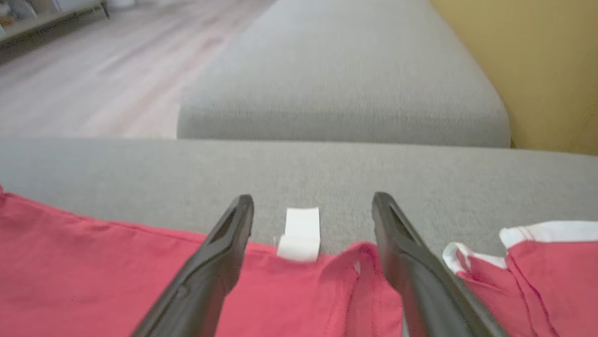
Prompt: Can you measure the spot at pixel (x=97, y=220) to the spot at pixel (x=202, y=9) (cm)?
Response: roughly 280.4 centimeters

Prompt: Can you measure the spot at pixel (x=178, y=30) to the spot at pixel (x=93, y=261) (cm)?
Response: roughly 225.9 centimeters

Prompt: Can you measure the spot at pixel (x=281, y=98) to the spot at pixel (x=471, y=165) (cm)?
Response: roughly 29.2 centimeters

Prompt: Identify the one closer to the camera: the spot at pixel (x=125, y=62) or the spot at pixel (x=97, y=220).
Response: the spot at pixel (x=97, y=220)

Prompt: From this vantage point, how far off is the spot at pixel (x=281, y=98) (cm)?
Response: roughly 46.9 centimeters

